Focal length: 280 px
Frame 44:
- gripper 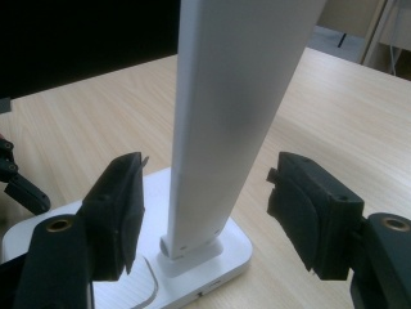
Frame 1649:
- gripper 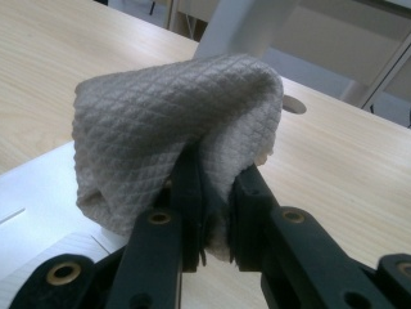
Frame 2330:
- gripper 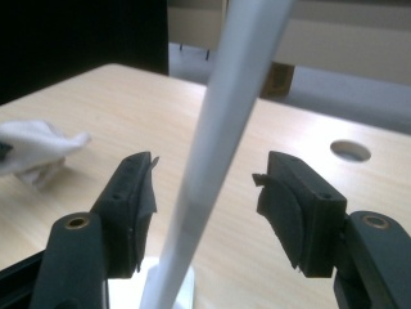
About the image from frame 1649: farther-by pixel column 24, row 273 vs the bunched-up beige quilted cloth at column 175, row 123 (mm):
63
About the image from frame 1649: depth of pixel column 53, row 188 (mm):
194
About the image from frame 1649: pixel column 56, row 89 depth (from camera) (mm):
299
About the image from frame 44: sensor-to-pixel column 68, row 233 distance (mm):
60
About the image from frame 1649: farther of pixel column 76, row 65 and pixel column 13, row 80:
pixel column 76, row 65
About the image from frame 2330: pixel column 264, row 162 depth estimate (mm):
366
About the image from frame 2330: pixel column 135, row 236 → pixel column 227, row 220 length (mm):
225
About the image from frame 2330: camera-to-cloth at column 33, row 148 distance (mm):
272
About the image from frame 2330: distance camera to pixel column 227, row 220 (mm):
288
